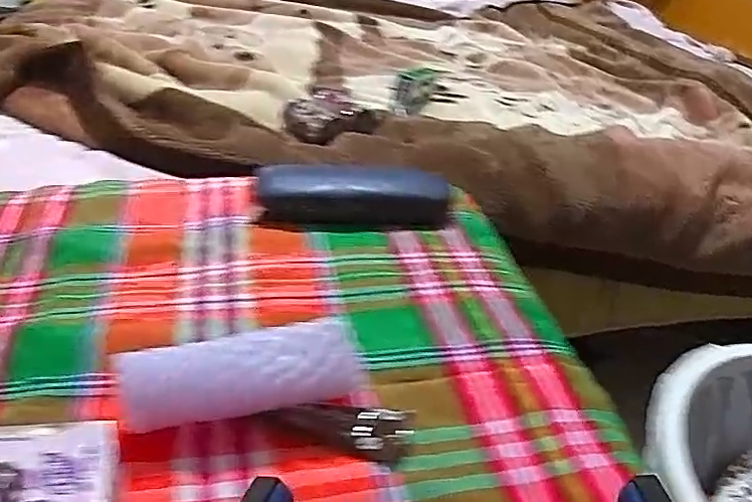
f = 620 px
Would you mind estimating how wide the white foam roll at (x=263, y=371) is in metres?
0.034

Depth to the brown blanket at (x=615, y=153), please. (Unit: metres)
0.780

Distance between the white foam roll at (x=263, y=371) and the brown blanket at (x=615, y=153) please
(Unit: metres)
0.656

